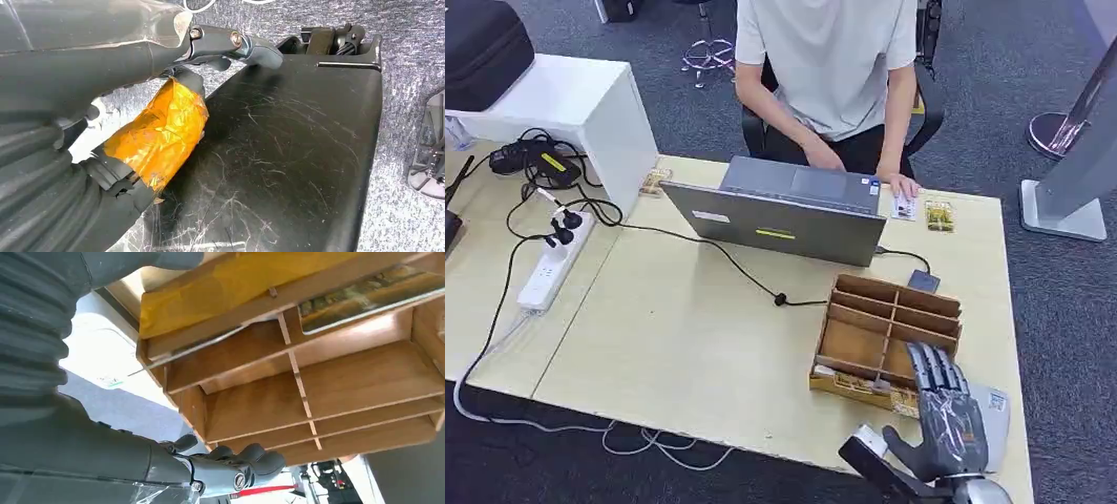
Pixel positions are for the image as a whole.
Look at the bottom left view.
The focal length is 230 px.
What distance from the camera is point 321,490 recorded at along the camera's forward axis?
192.4 centimetres
